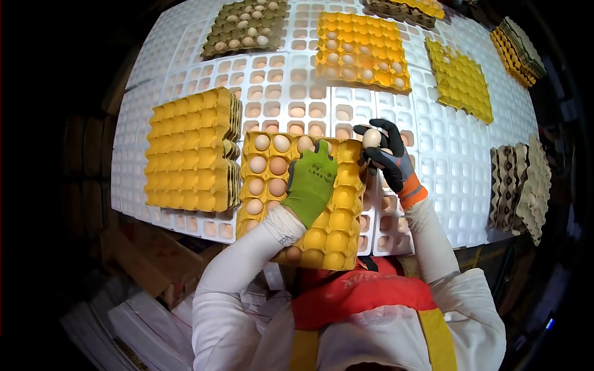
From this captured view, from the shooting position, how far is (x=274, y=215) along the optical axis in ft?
0.945

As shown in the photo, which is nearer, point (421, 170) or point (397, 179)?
point (397, 179)

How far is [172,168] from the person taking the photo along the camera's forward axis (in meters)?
0.399

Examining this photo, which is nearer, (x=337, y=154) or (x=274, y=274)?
(x=337, y=154)

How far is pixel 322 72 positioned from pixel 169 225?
26.98 inches

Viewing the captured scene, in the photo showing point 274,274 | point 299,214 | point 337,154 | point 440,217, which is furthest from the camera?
point 274,274

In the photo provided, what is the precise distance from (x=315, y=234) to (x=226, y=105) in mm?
371

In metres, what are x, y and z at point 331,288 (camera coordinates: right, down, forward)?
(0.057, 0.186, 0.282)

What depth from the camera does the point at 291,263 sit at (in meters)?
0.417

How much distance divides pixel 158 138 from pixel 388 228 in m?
0.702

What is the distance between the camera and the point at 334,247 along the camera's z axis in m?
0.408

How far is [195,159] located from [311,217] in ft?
0.981

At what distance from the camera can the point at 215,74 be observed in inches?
20.46

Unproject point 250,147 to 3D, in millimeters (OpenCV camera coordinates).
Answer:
(-107, -72, 418)

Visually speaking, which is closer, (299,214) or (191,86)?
(299,214)

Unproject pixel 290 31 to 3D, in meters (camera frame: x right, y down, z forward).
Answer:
(-0.025, -0.499, 0.495)

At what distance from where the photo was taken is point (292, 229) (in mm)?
282

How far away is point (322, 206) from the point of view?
306 mm

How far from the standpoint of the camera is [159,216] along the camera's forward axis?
1.777 ft

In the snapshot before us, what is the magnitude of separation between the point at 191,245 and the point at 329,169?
126.9 cm

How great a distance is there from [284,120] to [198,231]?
1.386 feet

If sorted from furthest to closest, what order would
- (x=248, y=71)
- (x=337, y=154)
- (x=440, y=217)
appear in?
(x=248, y=71)
(x=440, y=217)
(x=337, y=154)

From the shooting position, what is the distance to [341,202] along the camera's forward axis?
1.411 feet
